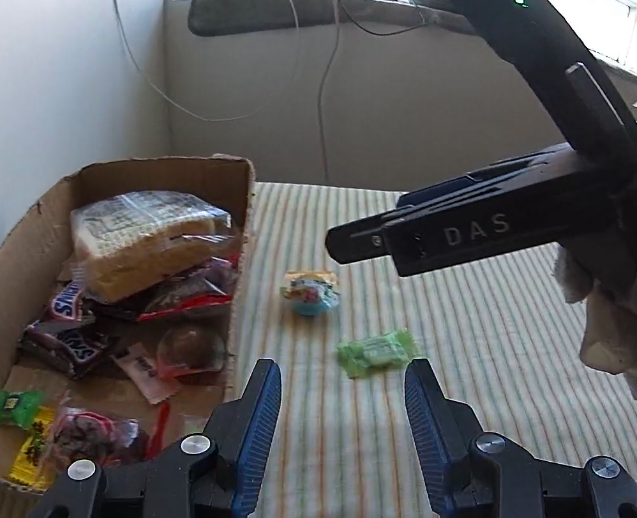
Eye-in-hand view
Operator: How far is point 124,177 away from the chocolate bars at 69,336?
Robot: That's roughly 15 cm.
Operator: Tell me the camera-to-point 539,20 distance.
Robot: That's 9 cm.
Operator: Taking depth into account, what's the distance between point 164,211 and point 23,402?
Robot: Close to 15 cm.
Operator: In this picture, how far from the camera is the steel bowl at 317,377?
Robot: No steel bowl in view, so I can't say.
